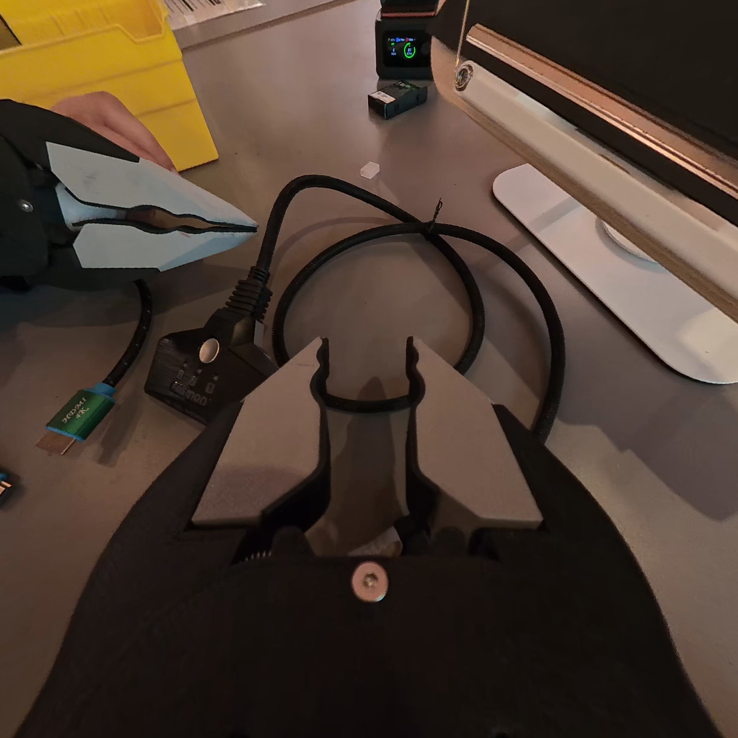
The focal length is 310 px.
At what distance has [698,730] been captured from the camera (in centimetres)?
3.9

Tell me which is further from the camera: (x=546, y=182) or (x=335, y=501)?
(x=546, y=182)

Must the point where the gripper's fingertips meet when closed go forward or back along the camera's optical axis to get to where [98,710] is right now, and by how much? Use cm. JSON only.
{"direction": "back", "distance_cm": 11.5}

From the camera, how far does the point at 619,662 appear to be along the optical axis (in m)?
0.042

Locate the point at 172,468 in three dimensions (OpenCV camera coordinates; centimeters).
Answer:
(-4.6, 2.3, 7.3)

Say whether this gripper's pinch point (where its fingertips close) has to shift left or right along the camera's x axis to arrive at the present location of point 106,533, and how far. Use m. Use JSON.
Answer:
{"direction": "left", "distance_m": 0.137}

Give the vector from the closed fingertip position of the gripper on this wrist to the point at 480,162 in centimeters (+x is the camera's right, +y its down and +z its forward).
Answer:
(10.5, -18.1, 13.8)

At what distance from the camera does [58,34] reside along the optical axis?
321 mm

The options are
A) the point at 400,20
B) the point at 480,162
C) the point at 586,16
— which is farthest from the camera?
the point at 400,20

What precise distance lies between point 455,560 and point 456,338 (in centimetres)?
16.7

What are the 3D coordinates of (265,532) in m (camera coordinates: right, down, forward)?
(-0.021, 0.034, 0.063)

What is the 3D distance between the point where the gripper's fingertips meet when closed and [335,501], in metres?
0.086

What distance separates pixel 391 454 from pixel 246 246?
0.672ft

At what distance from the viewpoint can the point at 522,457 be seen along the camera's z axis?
76 mm

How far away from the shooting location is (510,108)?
15.5 cm

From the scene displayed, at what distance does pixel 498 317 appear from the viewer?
0.690ft

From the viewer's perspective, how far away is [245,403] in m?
0.093

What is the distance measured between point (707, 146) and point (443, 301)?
5.20 inches

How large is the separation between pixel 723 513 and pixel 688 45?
0.203 metres

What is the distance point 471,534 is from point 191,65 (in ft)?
2.062

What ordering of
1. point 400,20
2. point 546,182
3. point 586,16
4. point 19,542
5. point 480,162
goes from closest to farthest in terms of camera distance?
point 586,16 → point 19,542 → point 546,182 → point 480,162 → point 400,20

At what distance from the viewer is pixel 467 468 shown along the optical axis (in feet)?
0.241

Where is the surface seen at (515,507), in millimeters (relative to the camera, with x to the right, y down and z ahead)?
(31, 29, 65)

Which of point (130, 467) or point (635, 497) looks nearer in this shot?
point (635, 497)

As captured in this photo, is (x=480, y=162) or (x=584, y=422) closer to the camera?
(x=584, y=422)

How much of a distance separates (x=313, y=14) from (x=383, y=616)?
745 millimetres

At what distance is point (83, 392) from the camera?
18.0 cm
